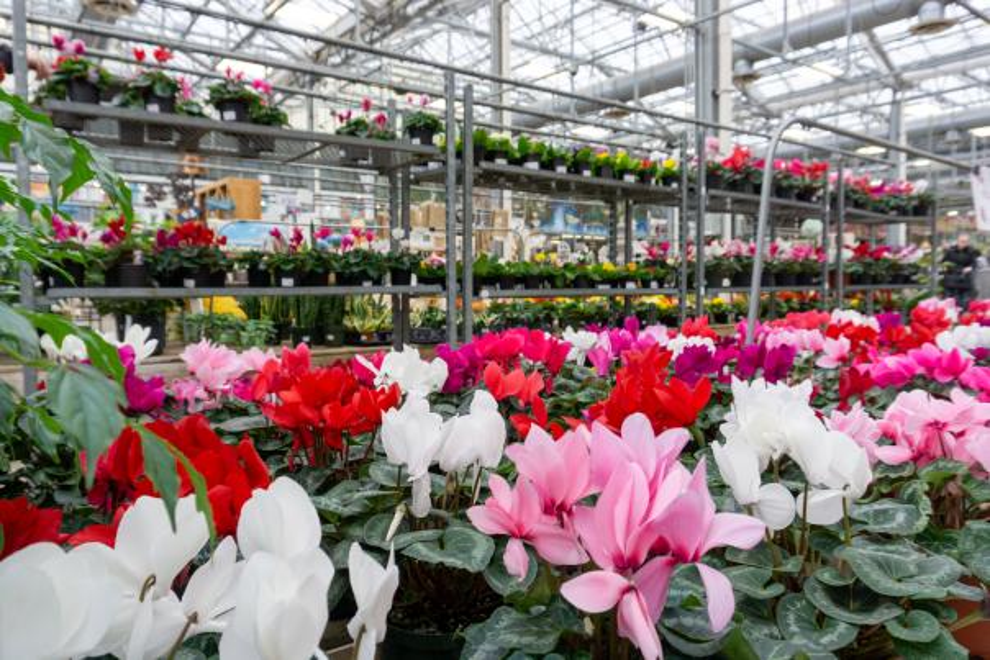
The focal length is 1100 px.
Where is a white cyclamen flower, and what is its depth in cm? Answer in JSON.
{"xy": [413, 444], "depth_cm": 63.5}
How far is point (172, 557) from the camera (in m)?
0.531
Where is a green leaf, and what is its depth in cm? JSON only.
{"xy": [902, 572], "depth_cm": 59.9}
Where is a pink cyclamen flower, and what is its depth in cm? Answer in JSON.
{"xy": [523, 526], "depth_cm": 56.9}
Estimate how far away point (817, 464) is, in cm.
62.3
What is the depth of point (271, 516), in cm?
53.4
